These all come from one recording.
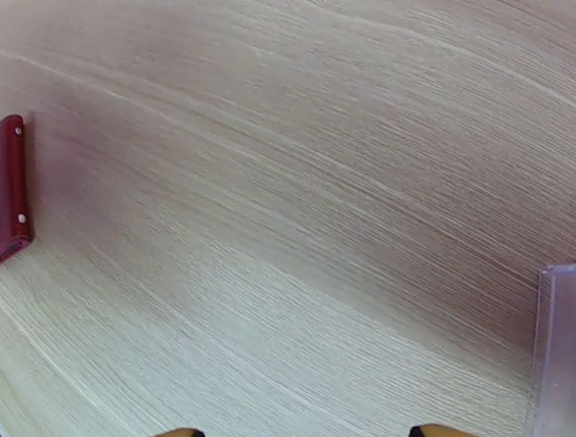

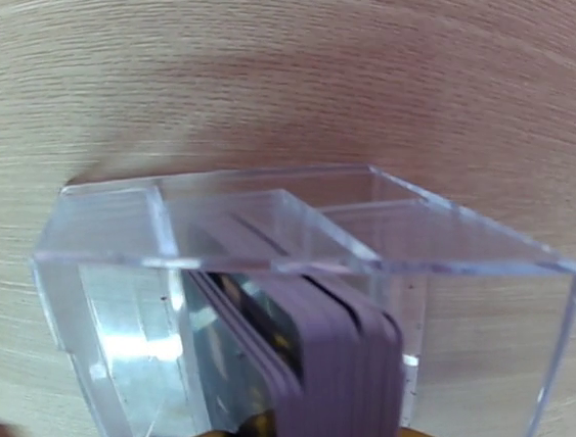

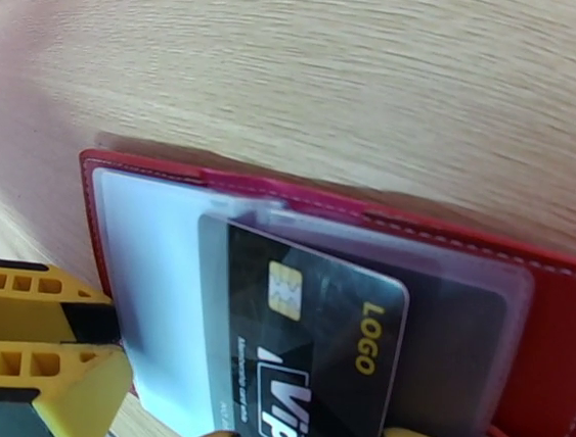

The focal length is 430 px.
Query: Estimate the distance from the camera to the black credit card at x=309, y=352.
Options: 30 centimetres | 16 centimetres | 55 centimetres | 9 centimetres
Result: 9 centimetres
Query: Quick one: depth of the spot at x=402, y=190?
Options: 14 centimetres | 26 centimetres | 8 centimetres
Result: 8 centimetres
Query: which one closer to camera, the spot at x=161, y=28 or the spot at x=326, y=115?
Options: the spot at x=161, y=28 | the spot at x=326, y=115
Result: the spot at x=326, y=115
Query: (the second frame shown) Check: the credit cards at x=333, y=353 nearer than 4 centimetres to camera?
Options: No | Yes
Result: No
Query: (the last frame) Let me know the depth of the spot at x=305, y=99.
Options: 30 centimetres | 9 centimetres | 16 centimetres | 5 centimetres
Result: 9 centimetres
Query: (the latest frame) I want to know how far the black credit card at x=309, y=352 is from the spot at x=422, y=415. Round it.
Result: 3 centimetres
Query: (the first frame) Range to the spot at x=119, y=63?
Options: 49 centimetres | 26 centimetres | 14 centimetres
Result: 26 centimetres
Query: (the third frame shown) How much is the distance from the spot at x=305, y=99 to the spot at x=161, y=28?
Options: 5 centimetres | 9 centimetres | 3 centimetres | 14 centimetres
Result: 5 centimetres
